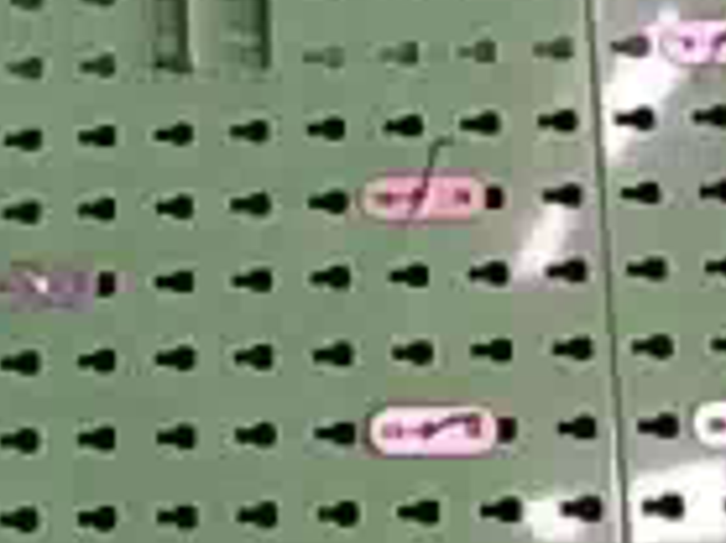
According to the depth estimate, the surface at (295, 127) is 78 cm from the camera.
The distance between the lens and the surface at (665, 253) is 78 cm.
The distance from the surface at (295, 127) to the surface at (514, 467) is 27 cm.
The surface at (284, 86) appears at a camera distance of 79 cm.
